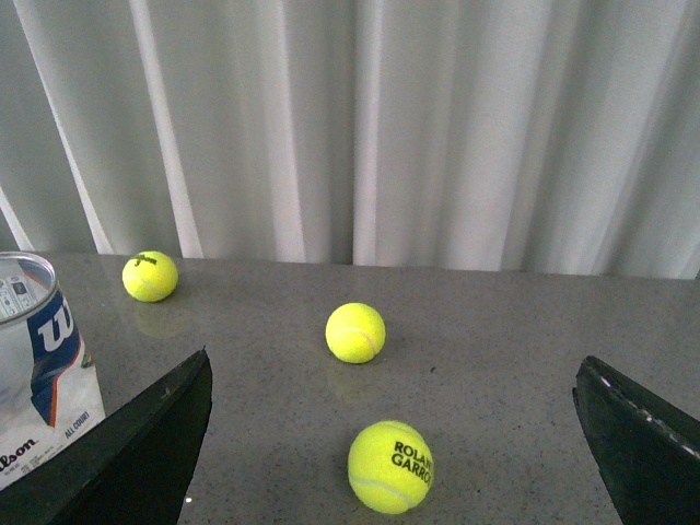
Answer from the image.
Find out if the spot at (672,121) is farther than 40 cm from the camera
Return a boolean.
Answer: true
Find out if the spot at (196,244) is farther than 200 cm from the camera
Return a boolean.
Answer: false
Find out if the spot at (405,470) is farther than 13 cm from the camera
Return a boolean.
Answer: true
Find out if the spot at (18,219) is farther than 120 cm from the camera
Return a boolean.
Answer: false
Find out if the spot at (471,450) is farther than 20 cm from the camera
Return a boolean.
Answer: true
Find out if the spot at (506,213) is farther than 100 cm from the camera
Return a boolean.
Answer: false
